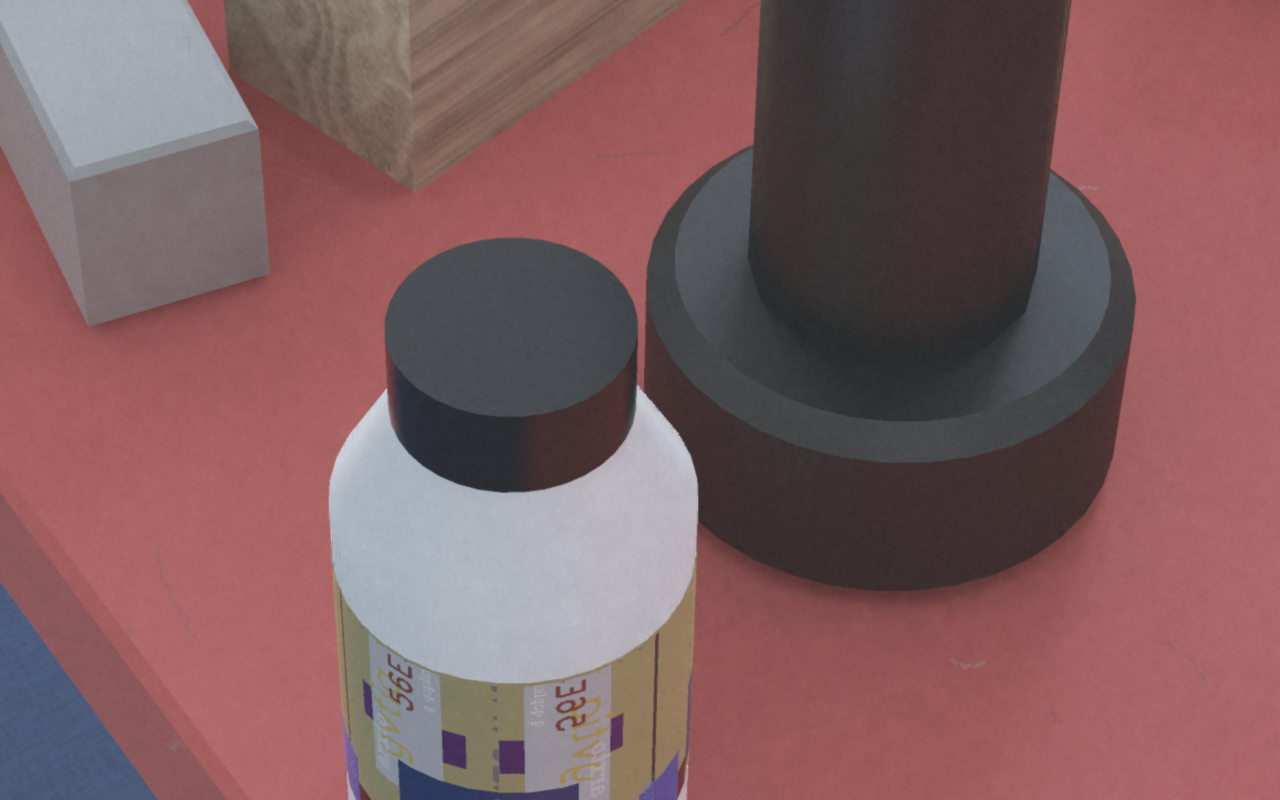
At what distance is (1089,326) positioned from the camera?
1.719ft

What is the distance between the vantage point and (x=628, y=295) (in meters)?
0.441

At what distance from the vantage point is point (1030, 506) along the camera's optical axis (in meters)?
0.526

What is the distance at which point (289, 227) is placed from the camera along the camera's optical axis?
586mm

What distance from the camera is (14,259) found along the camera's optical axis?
580 millimetres

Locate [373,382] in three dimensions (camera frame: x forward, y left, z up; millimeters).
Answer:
(563, 40, 3)

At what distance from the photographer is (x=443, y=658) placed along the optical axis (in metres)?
0.448

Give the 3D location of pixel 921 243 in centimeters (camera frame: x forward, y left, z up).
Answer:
(50.1, -3.8, 2.1)

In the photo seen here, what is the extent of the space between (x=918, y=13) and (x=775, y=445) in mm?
72

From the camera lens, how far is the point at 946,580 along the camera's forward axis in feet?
1.738

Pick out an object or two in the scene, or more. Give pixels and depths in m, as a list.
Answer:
- bottle [514,544]: 0.439 m

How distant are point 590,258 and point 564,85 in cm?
16.8

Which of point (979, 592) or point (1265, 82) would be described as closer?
point (979, 592)

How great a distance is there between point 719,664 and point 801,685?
1.2 cm

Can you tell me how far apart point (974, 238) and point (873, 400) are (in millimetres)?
27

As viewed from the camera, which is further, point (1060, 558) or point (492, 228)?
point (492, 228)

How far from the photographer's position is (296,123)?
0.603 metres

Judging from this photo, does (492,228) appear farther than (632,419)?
Yes
